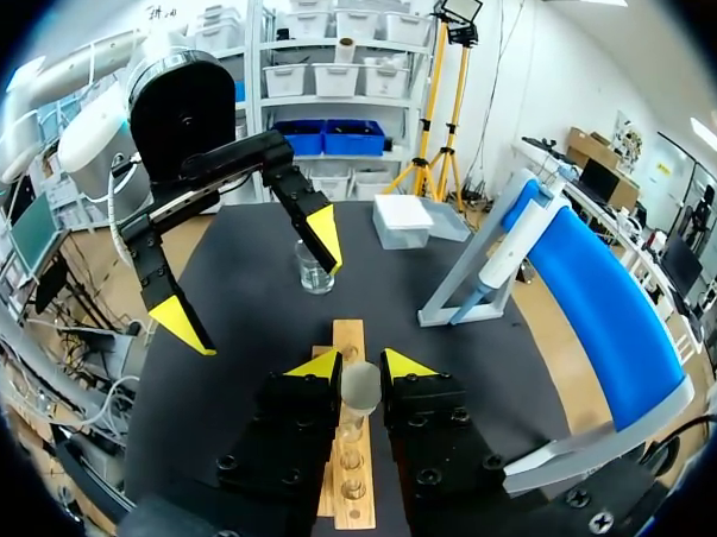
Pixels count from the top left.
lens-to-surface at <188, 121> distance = 0.10 m
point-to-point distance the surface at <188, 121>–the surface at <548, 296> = 2.07 m
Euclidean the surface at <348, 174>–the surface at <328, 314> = 1.76 m
